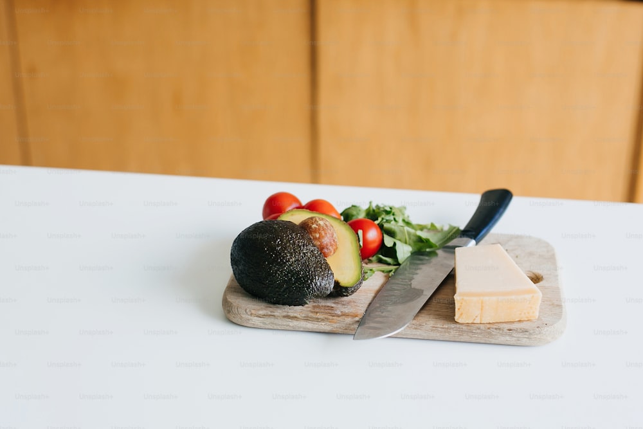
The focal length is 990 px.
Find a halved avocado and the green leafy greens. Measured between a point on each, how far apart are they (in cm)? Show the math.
Halved avocado: pixel (343, 254), depth ≈ 93.1 cm
Green leafy greens: pixel (399, 235), depth ≈ 101.9 cm
Gap across the image ≈ 6.2 cm
Depth gap = 101.9 - 93.1 = 8.8 cm
Total distance = √(gap across the image² + depth gap²) = √(6.2² + 8.8²) = 10.8 cm
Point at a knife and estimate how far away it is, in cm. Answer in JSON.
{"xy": [426, 273], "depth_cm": 95.5}
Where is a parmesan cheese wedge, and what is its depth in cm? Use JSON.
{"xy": [492, 287], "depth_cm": 86.7}
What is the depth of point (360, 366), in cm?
84.8
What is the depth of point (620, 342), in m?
0.880
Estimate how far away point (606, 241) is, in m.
1.060
